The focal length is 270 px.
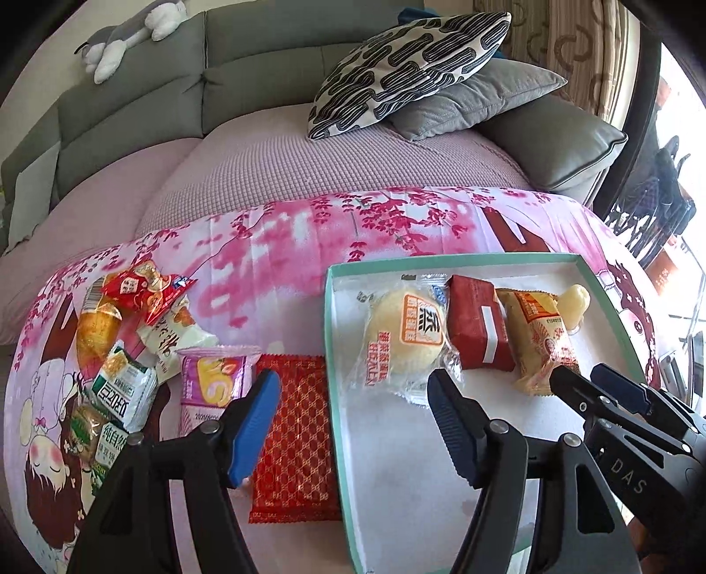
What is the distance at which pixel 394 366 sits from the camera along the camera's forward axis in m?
0.15

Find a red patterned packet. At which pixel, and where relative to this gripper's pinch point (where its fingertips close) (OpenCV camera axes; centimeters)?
(294, 442), offset (-3.6, 5.2, 2.1)

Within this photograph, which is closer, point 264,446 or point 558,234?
point 264,446

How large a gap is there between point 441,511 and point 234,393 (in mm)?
157

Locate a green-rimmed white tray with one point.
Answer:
(332, 336)

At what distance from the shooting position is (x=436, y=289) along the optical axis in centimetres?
18.4

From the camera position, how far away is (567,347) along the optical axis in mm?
150

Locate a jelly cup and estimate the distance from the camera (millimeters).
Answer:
[574, 305], 189 millimeters

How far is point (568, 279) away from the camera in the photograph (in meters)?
0.24

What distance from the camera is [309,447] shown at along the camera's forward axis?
151 mm

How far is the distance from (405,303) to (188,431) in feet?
0.52

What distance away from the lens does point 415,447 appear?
15.9cm

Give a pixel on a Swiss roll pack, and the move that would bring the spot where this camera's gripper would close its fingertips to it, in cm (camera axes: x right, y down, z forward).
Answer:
[541, 340], offset (13.5, -0.9, 2.8)

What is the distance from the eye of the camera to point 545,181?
1.209 feet

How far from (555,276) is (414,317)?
8.38 inches

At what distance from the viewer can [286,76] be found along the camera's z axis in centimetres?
57.9

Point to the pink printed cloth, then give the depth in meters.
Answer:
(274,247), 0.267 meters

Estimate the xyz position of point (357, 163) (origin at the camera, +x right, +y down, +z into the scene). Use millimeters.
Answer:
(8, -211, 367)

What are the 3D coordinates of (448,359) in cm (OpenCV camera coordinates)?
(5.8, 3.3, 15.3)

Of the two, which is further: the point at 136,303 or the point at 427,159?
the point at 427,159

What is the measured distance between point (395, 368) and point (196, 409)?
0.13 meters

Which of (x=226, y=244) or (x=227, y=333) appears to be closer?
(x=227, y=333)
